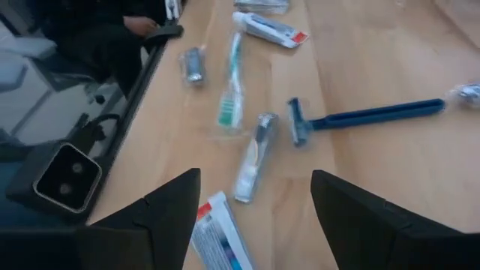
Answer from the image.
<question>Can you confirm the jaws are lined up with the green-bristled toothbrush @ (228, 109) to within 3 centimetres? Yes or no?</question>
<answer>yes</answer>
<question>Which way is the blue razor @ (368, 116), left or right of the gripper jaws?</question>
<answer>Right for the blue razor @ (368, 116).</answer>
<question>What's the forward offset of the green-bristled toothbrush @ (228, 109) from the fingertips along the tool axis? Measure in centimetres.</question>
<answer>Something like 12.0 centimetres.</answer>
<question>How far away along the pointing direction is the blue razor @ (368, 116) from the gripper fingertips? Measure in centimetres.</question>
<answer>8.7 centimetres more.</answer>
